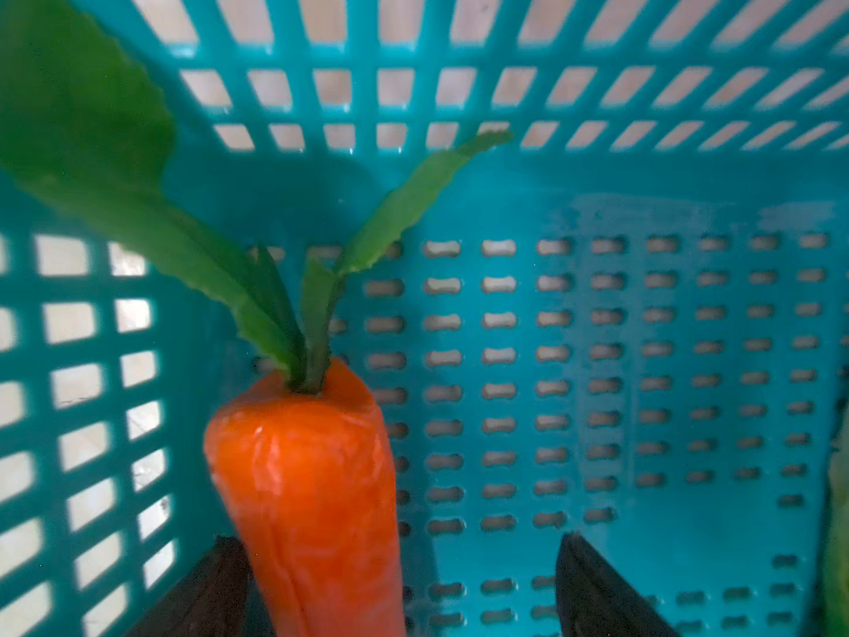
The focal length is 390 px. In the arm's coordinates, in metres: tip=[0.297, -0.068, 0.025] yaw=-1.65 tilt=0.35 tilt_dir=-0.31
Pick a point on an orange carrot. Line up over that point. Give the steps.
Orange carrot: pixel (314, 520)
Spot straight below the gripper: (392, 564)
Offset right in the image ≈ -0.016 m
Offset up in the image ≈ 0.024 m
Image right, in the arm's axes = (cos(yaw), sin(yaw)) = (cos(-1.65), sin(-1.65)) = (-0.079, -0.997)
Image up, in the arm's axes = (-sin(yaw), cos(yaw)) = (0.997, -0.079)
Move = offset right × image right + offset up × image up = -0.016 × (-0.079, -0.997) + 0.024 × (0.997, -0.079) = (0.025, 0.014) m
Goal = tip + move = (0.297, -0.068) + (0.025, 0.014) = (0.322, -0.054) m
Length of the move = √(0.025² + 0.014²) = 0.029 m
Lined up before the move (within 0.02 m)? 0.029 ≥ 0.02, so no
